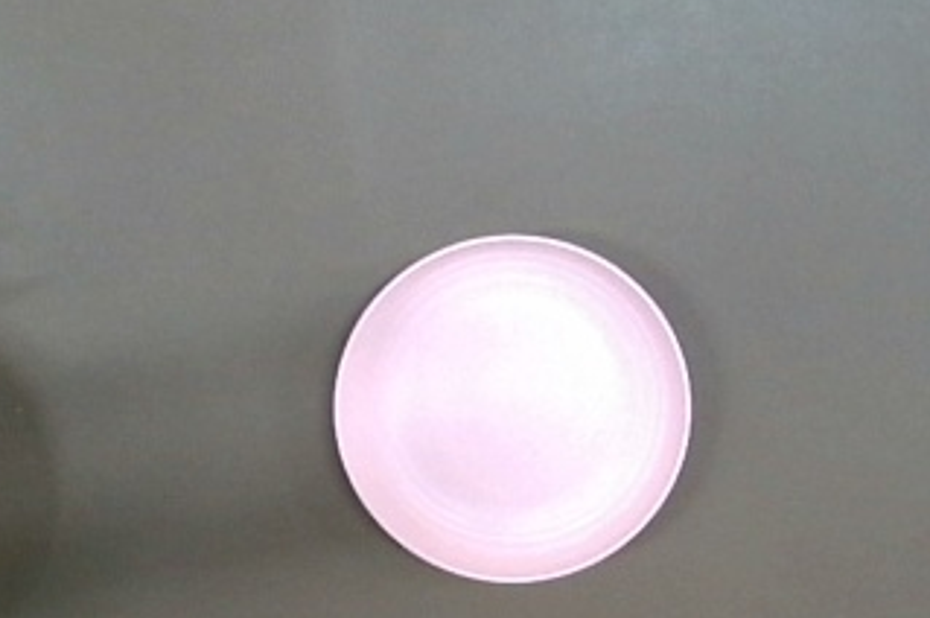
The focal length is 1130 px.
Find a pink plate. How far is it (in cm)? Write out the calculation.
Position in the image: (508, 409)
Opposite edges: (336, 409), (689, 409)
Span in the image = 689 - 336 = 353 px
Physical span ≈ 19.6 cm
Distance from the camera = focal length * physical span / span in the image = 1130 * 19.6 / 353 = 62.7 cm
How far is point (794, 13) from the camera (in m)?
0.61
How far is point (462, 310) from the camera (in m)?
0.63
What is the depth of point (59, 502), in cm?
65.8
